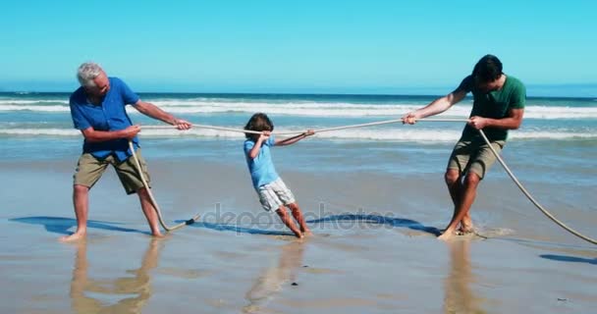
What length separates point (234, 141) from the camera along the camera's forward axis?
13.6m

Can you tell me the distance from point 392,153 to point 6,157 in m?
7.06

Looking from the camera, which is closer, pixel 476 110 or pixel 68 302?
pixel 68 302

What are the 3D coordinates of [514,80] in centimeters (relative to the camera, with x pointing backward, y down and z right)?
(-513, -67, 188)

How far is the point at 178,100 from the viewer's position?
4031 centimetres

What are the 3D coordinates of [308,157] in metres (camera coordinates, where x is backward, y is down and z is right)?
(-10.47, 0.01, 0.18)

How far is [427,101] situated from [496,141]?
151ft

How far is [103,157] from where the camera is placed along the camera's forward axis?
507 centimetres

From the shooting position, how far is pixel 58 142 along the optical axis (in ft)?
44.0

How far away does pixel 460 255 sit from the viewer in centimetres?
467

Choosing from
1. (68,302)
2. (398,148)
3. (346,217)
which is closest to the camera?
(68,302)

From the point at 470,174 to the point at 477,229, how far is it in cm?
72

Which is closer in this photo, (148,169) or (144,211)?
(144,211)

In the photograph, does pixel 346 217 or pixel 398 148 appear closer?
pixel 346 217

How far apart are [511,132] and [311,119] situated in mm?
10130

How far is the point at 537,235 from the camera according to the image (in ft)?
18.0

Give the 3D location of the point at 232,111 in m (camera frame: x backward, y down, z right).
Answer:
(-29.30, -2.28, -3.31)

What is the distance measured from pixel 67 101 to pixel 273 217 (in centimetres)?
3487

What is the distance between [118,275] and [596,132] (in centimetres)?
1621

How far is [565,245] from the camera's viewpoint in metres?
5.13

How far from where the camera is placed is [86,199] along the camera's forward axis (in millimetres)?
5141

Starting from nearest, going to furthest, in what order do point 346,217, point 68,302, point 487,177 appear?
point 68,302, point 346,217, point 487,177

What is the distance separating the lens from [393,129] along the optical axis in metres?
16.1
